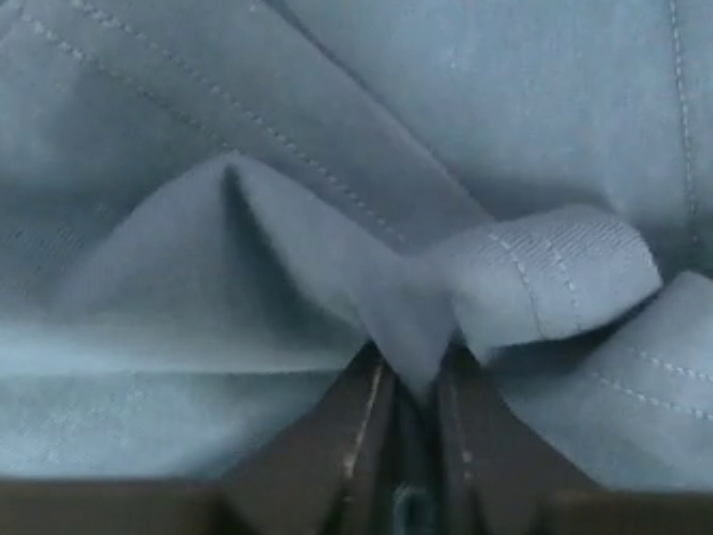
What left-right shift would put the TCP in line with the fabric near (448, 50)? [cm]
0.6 cm right

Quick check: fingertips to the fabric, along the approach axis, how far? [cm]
~3.0 cm

